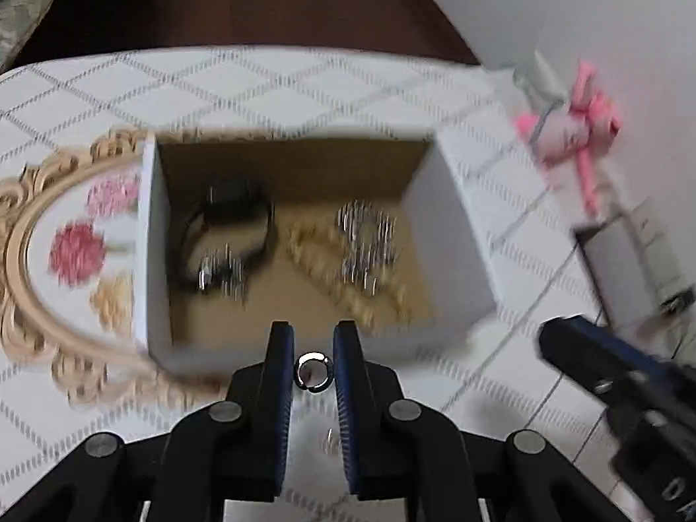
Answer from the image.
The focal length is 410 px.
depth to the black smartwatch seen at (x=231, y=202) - 0.248 meters.
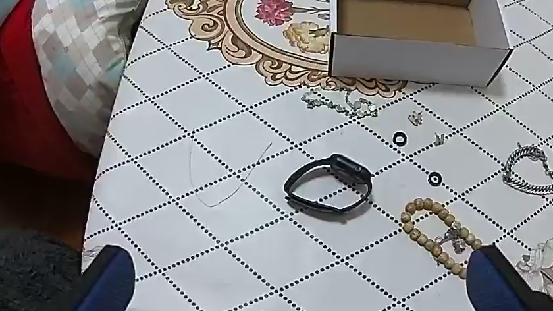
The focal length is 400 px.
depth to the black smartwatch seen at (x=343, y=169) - 0.341 meters.
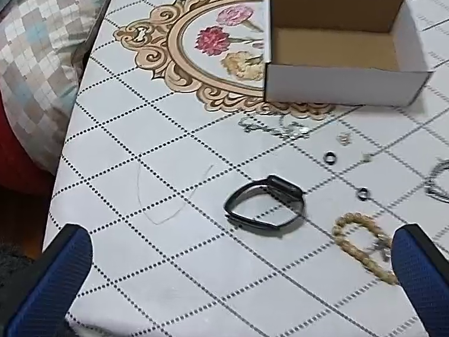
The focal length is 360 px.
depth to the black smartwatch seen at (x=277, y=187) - 0.331 meters.
